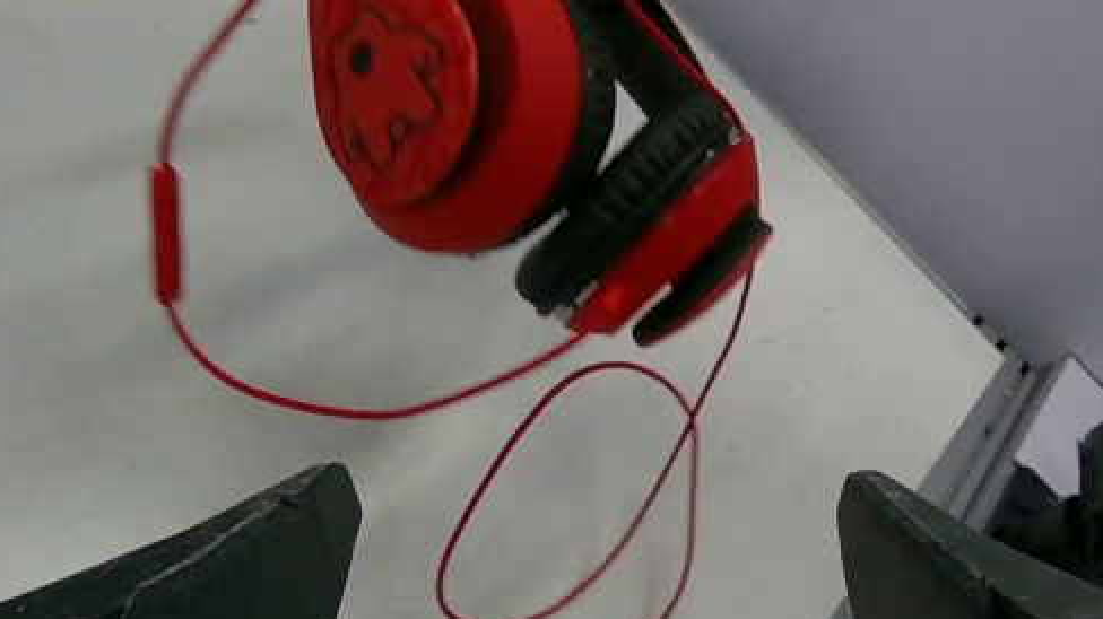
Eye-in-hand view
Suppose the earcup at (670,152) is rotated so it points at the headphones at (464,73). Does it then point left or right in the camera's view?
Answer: Left.
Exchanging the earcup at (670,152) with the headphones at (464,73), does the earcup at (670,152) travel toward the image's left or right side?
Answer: Left.
